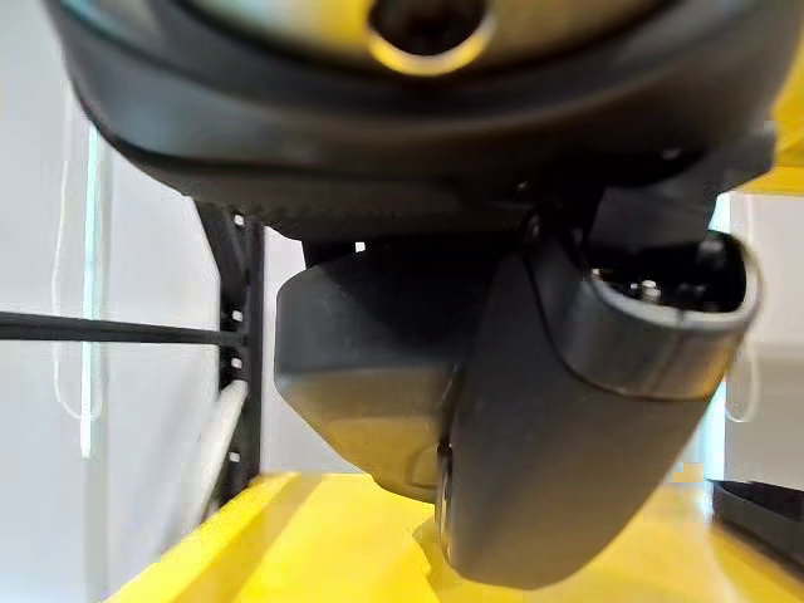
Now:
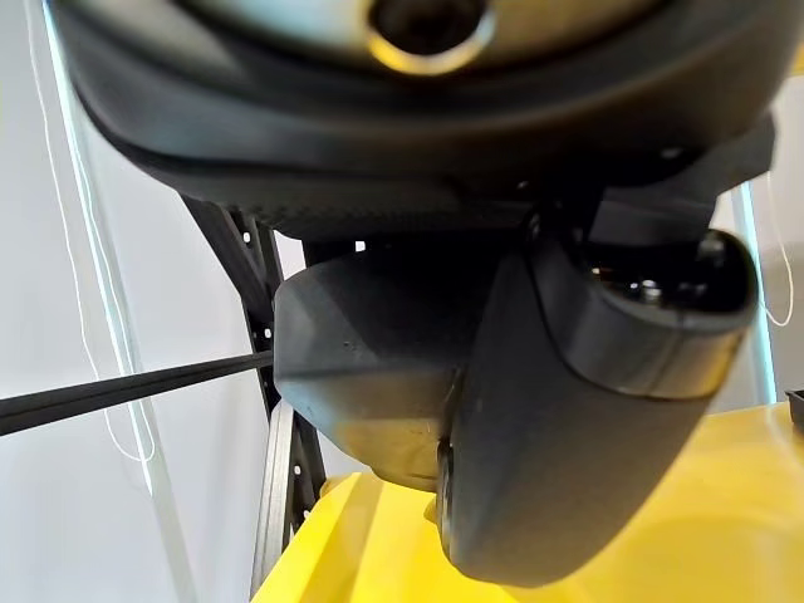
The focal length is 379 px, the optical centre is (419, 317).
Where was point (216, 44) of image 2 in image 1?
on the gripper
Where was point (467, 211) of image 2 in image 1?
on the gripper
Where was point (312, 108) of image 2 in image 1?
on the gripper
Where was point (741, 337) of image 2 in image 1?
on the gripper
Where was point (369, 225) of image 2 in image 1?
on the gripper
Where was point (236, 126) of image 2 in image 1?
on the gripper
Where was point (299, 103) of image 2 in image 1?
on the gripper
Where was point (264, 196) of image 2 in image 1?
on the gripper
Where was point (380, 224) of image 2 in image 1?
on the gripper
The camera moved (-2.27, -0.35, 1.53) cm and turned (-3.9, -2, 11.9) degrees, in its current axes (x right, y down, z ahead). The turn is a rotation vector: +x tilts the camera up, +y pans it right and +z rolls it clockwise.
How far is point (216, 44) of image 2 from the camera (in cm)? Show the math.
Match in image 1: it moves with the camera, so can't triangulate
Depth ≈ 4.3 cm
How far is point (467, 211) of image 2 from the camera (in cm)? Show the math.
Match in image 1: it moves with the camera, so can't triangulate
Depth ≈ 6.4 cm
